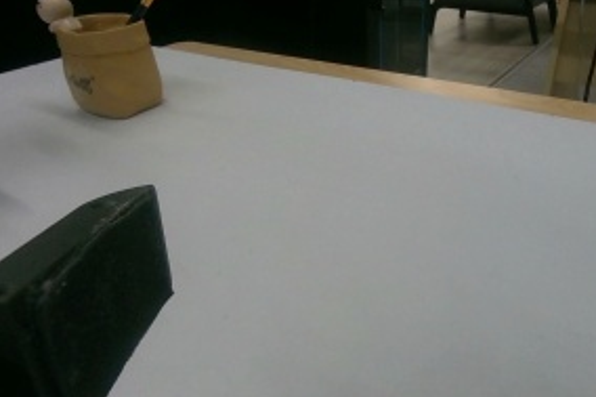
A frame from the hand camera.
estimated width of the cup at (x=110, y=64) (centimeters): 8.0
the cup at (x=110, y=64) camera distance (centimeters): 38.9
